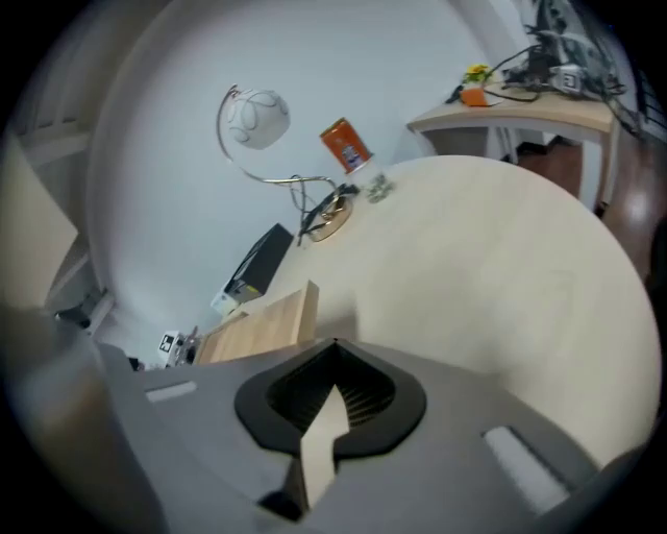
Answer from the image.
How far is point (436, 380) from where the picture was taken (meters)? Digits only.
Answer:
0.092
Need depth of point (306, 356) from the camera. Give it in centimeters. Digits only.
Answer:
8.4
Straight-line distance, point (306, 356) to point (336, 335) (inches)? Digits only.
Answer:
4.5
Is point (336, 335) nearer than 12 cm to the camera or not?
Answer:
no
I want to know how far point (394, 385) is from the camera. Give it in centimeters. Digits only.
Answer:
5.4
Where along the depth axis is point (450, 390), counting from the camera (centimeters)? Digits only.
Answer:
7.9
